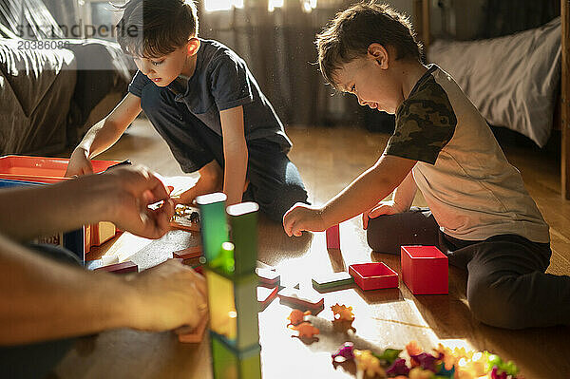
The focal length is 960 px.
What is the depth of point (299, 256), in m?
2.062
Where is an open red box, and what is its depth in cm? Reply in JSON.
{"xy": [373, 275], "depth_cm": 188.6}
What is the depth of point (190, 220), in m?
2.281
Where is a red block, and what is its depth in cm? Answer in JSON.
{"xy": [425, 270], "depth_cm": 183.1}
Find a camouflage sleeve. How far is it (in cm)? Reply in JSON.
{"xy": [423, 124], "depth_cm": 180.3}
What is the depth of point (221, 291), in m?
1.361
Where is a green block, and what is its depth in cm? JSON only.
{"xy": [234, 308], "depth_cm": 134.0}
